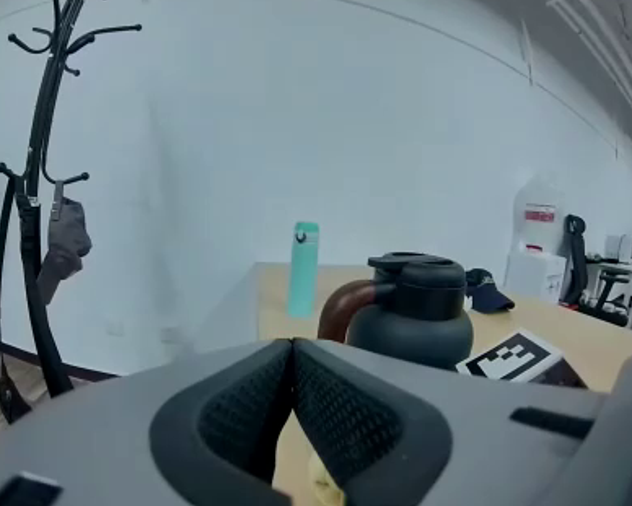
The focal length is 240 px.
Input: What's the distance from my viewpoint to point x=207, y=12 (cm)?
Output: 79.6 cm
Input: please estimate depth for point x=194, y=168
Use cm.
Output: 95.9 cm
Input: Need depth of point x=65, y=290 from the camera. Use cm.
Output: 88.5 cm
